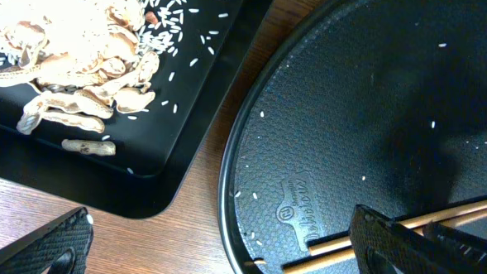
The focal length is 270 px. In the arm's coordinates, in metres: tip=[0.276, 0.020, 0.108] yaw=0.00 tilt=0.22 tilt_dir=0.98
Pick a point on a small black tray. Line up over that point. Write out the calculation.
Small black tray: pixel (198, 100)
Spot straight below the gripper: (204, 141)
Error right in the picture ≈ -0.002 m
Error up in the picture ≈ 0.022 m
Picture right, in the arm's axes = (cos(yaw), sin(yaw)) = (cos(0.00), sin(0.00)) = (1.000, 0.000)
Picture up, in the arm's axes = (-sin(yaw), cos(yaw)) = (0.000, 1.000)
Move = error right * picture right + error up * picture up = -0.002 * (1.000, 0.000) + 0.022 * (0.000, 1.000) = (-0.002, 0.022) m
New position = tip + move = (0.276, 0.020) + (-0.002, 0.022) = (0.274, 0.042) m
Length of the move = sqrt((-0.002)^2 + 0.022^2) = 0.022 m
Lined up before the move (within 0.02 m)? 0.022 >= 0.02, so no
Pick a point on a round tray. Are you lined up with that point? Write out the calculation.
Round tray: pixel (371, 100)
Spot straight below the gripper: (204, 141)
Error right in the picture ≈ 0.141 m
Error up in the picture ≈ 0.020 m
Picture right, in the arm's axes = (cos(yaw), sin(yaw)) = (cos(0.00), sin(0.00)) = (1.000, 0.000)
Picture up, in the arm's axes = (-sin(yaw), cos(yaw)) = (0.000, 1.000)
Move = error right * picture right + error up * picture up = 0.141 * (1.000, 0.000) + 0.020 * (0.000, 1.000) = (0.141, 0.020) m
New position = tip + move = (0.276, 0.020) + (0.141, 0.020) = (0.417, 0.040) m
Length of the move = sqrt(0.141^2 + 0.020^2) = 0.142 m
Lined up (within 0.02 m)? 0.142 >= 0.02, so no
